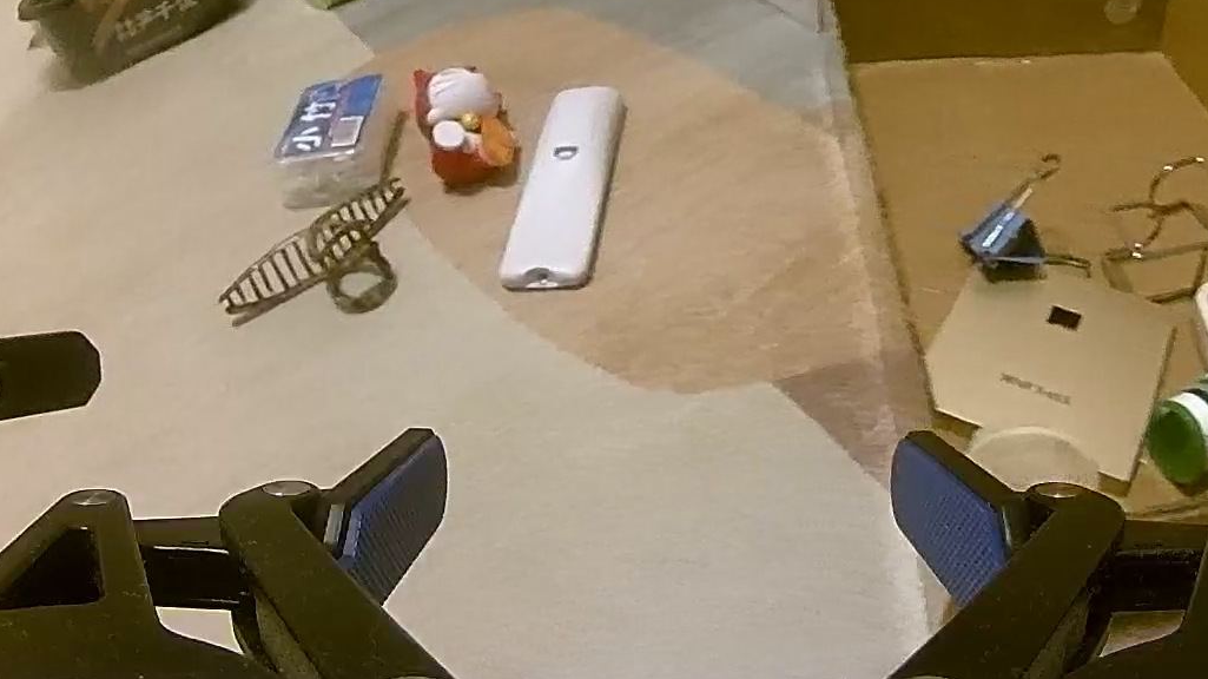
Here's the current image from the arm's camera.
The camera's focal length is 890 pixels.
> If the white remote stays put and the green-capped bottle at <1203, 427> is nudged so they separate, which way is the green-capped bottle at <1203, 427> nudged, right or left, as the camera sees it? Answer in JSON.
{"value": "right"}
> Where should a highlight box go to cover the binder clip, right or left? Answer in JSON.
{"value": "right"}
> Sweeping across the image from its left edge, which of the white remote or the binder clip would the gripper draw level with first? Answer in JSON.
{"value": "the white remote"}
